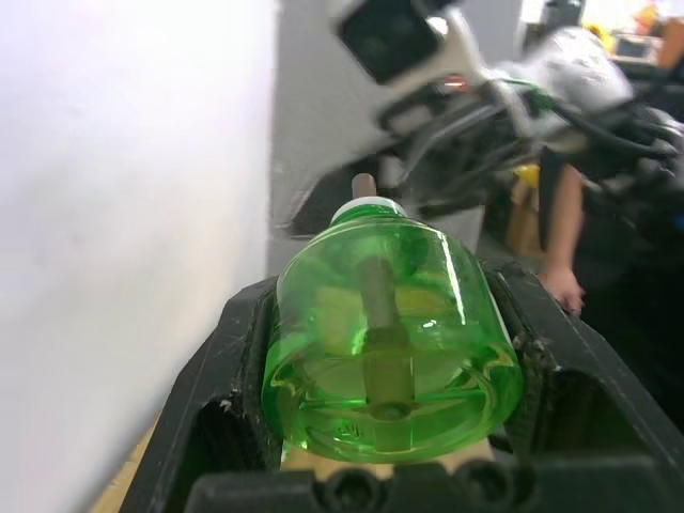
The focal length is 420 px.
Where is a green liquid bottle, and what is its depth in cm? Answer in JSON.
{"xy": [392, 368], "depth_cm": 6.9}
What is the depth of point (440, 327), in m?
0.069
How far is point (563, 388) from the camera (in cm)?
6.3
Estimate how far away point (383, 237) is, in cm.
8.1
